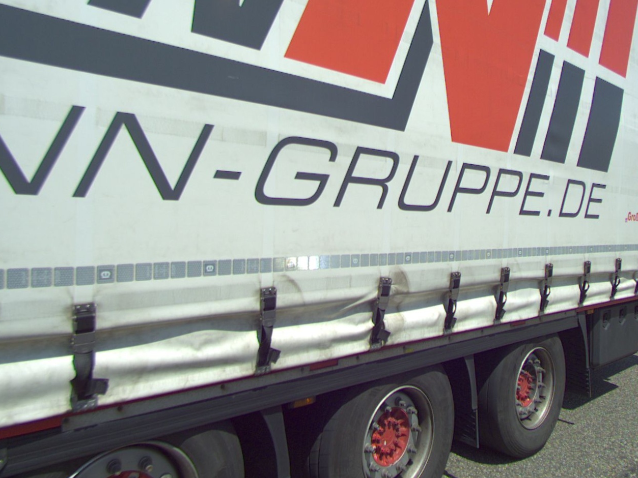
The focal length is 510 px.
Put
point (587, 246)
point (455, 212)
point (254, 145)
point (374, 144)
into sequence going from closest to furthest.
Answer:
point (254, 145) → point (374, 144) → point (455, 212) → point (587, 246)

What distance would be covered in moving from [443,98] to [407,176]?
0.43 metres

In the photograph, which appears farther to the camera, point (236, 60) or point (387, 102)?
point (387, 102)

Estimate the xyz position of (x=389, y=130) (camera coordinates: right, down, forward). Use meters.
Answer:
(0.27, -0.39, 1.90)

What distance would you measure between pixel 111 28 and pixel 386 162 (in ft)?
3.34

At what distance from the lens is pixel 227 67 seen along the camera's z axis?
151cm

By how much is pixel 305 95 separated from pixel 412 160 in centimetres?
69

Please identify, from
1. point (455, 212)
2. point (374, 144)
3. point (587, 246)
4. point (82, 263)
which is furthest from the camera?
point (587, 246)

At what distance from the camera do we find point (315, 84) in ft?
5.63

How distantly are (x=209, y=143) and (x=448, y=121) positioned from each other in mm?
1027

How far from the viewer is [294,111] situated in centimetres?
172

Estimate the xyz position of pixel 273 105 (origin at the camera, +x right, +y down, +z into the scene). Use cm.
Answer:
(-15, -44, 171)

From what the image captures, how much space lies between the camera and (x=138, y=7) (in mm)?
1454

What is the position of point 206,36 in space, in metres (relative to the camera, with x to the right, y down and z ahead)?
(-0.33, -0.58, 1.50)

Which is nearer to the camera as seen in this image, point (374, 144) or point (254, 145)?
point (254, 145)

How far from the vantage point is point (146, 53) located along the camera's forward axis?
4.83 ft

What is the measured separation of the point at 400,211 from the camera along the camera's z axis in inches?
78.4

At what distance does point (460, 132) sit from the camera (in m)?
2.47

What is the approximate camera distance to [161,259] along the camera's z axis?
1.51m

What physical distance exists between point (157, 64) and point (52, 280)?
704mm

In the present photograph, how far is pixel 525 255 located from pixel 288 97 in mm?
1780

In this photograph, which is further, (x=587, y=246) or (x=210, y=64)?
(x=587, y=246)

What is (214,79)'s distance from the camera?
152cm
